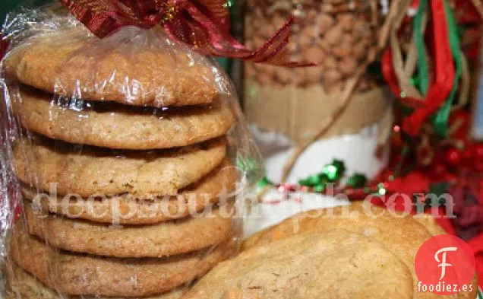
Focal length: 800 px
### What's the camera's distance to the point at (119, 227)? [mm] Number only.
310

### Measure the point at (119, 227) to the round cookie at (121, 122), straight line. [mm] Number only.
42

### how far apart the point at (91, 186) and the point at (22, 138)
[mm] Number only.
41

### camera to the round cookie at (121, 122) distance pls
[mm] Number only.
300

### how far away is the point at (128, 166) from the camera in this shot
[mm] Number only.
307

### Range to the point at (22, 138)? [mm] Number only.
321

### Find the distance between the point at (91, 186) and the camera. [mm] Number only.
302

